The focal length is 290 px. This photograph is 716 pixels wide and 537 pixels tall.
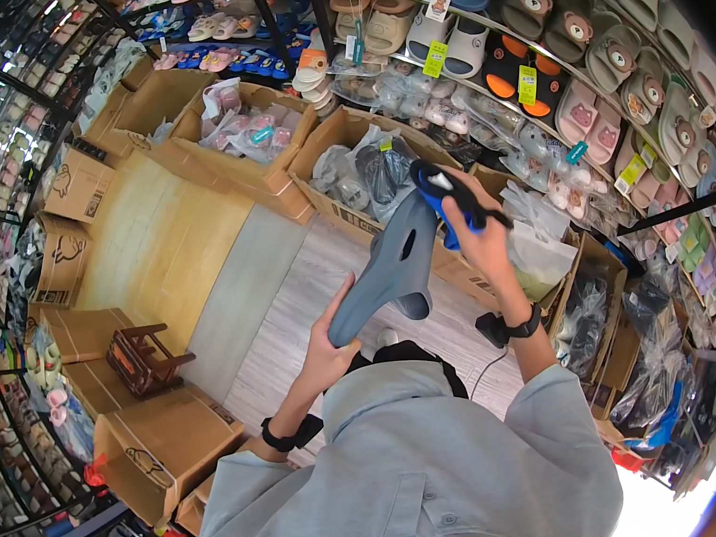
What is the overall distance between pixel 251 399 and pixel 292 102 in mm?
1612

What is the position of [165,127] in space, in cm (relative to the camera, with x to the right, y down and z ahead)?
(-118.4, -90.3, 134.5)

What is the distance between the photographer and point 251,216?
172.7 centimetres

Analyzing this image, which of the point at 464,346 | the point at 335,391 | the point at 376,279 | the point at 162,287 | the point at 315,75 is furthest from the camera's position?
the point at 162,287

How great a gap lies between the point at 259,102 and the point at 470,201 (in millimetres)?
1246

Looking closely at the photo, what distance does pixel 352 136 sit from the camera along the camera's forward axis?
1283mm

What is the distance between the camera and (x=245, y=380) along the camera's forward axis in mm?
1586

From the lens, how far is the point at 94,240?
5.954 ft

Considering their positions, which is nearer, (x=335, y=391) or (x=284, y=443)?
(x=284, y=443)

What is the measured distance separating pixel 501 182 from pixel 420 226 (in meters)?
0.832

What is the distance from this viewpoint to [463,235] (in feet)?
1.096

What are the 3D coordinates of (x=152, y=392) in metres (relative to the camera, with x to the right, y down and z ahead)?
(-1.153, 0.712, 1.214)

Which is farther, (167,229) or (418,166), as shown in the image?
(167,229)

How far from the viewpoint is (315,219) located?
5.382ft

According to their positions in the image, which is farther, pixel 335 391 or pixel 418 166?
pixel 335 391

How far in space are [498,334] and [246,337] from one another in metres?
1.535

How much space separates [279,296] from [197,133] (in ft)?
3.371

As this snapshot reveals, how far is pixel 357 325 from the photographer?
14.26 inches

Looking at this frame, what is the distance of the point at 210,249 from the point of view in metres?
1.707

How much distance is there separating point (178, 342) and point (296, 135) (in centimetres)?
154.9

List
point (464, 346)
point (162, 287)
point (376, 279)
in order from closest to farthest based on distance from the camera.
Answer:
point (376, 279) < point (464, 346) < point (162, 287)

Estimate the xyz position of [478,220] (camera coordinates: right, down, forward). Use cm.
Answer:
(14.1, -5.6, 31.3)

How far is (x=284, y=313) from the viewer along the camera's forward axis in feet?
5.321
